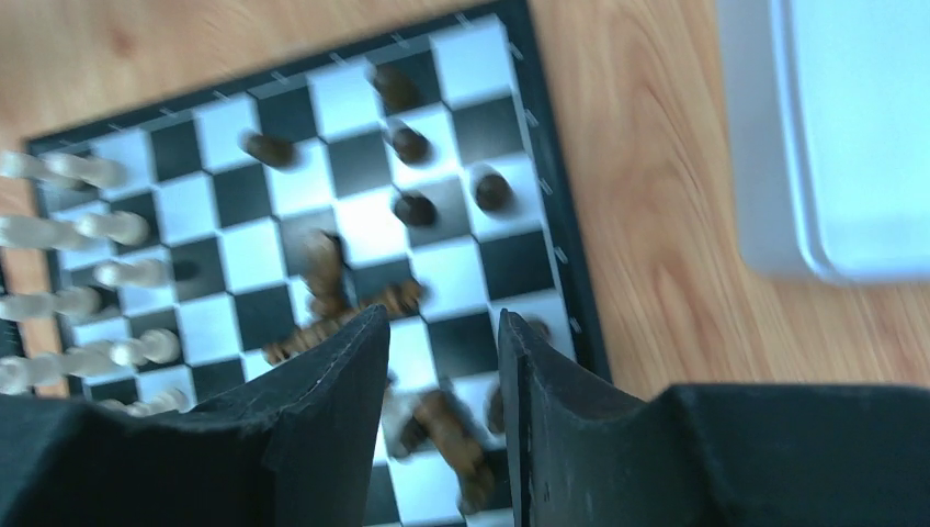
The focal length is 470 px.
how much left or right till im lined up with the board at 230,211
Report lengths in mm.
111 mm left

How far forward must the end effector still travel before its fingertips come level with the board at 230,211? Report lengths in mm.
89 mm

